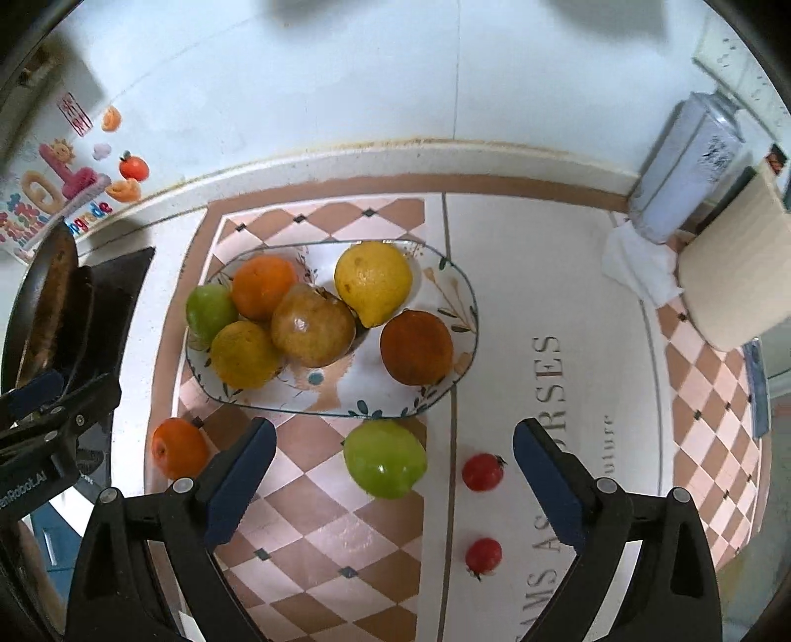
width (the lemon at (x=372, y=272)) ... 5.7 centimetres
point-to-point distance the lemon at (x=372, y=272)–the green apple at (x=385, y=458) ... 13.1 centimetres
